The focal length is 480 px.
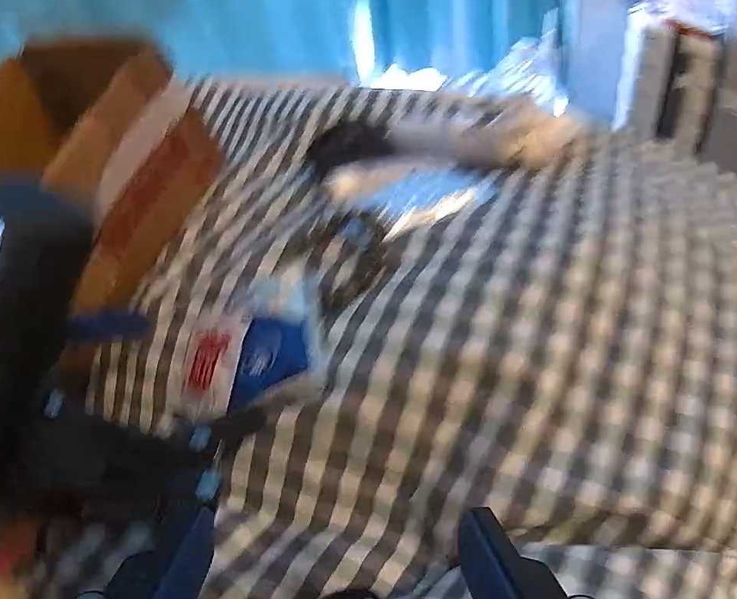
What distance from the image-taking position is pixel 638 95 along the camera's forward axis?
1.24 metres

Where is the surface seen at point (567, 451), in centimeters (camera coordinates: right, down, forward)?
(8.4, 6.0, 17.8)

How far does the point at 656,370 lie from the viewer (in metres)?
0.19

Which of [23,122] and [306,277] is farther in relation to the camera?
[23,122]

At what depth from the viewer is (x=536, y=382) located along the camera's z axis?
0.637 feet

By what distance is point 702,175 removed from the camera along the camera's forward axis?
0.30 metres

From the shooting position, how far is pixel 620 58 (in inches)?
57.26

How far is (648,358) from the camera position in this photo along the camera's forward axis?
7.74 inches

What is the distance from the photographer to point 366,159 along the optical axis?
35.3cm

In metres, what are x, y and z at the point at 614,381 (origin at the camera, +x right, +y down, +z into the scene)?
(0.112, 0.033, 0.191)

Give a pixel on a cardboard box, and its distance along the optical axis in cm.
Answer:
[28,126], 37.2 cm

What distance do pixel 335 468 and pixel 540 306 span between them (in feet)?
0.40

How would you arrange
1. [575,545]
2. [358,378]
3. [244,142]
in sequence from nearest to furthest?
1. [575,545]
2. [358,378]
3. [244,142]

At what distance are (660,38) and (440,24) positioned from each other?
38.01 inches

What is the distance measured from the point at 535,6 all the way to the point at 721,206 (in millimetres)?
1705

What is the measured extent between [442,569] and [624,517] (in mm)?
84

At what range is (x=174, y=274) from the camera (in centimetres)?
31.5

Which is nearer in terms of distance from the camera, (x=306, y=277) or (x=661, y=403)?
(x=661, y=403)
